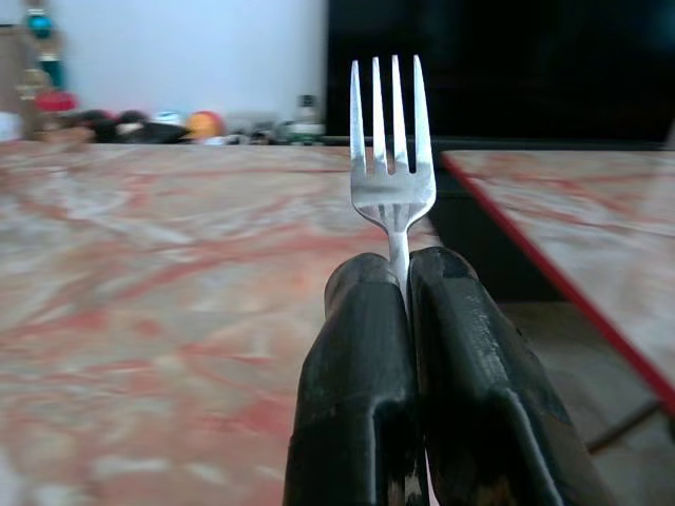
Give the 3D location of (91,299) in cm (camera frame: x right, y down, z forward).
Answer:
(-19.7, 4.1, 33.9)

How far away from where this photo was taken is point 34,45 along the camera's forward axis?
3.051ft

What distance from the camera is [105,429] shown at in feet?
0.78

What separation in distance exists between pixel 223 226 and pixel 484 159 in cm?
56.0

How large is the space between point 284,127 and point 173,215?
1.752 ft

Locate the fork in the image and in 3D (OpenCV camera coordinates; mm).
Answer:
(392, 194), at (15, -15, 117)

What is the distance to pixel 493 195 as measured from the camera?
1.988ft

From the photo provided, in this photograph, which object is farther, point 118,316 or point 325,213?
point 325,213

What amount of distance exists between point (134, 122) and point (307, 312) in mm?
825

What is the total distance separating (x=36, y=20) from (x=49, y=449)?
102.5 cm

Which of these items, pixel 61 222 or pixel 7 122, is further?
pixel 7 122

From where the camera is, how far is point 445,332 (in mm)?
67

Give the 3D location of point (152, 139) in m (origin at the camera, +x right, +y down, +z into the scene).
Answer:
(-0.375, -0.219, 0.856)

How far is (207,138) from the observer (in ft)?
3.11

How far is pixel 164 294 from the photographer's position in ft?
1.15

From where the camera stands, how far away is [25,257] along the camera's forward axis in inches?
15.53

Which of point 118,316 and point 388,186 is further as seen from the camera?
point 118,316

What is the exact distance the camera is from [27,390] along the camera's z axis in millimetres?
259
